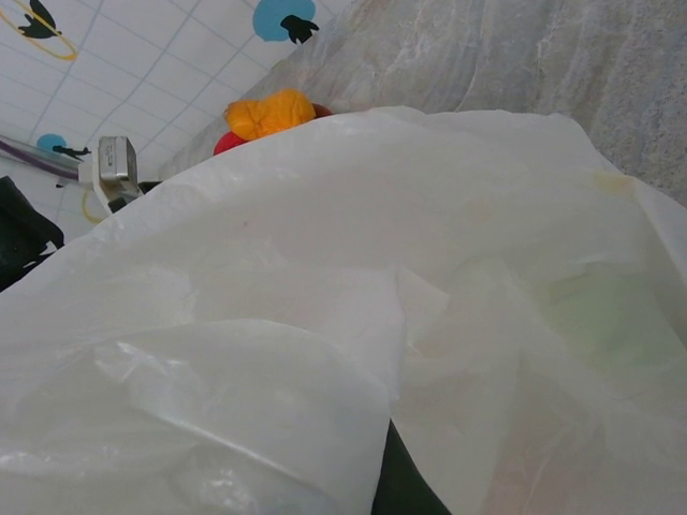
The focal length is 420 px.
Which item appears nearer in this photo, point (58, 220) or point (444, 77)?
point (444, 77)

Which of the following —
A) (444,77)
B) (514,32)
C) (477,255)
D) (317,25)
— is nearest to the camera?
(477,255)

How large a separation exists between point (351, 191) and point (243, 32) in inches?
16.31

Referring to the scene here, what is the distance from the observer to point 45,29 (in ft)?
1.718

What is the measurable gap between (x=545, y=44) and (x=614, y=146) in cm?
9.0

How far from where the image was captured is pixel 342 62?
1.404ft

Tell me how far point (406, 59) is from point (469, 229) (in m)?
0.203

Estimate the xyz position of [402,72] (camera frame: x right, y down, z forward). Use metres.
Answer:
(0.047, -0.159, 0.358)

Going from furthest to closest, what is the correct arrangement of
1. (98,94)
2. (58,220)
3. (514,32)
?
(58,220), (98,94), (514,32)

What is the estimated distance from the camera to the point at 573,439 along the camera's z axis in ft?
0.626

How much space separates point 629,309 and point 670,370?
0.097 ft

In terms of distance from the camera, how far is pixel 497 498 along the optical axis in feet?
0.657

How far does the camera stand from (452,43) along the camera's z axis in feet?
1.061

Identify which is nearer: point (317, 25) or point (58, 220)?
point (317, 25)

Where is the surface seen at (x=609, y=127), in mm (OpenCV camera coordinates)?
(141, -71, 224)

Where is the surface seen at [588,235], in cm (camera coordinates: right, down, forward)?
(12.0, -1.1, 20.7)

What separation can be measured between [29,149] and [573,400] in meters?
0.931

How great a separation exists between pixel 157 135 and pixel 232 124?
16.55 inches

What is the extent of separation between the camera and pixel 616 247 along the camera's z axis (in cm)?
20.1

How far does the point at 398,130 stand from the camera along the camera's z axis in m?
0.213

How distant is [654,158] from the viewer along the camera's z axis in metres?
0.205

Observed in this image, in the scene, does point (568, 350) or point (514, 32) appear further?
point (514, 32)

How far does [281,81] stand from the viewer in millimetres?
517
